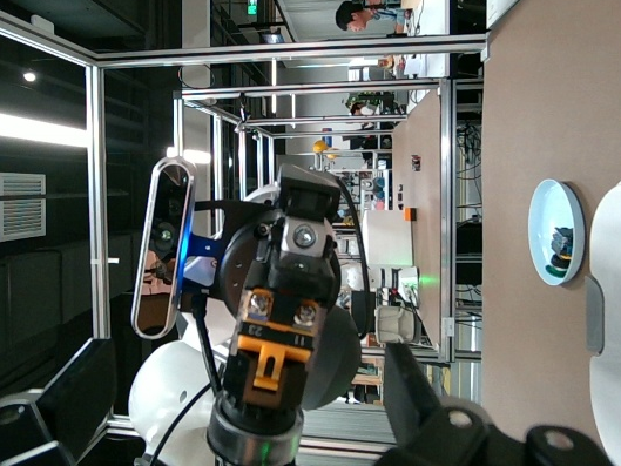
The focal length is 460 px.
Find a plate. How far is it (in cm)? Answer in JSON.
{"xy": [555, 214], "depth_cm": 76.8}
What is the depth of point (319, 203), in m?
0.190
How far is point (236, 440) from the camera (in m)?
0.158
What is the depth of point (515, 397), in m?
1.011
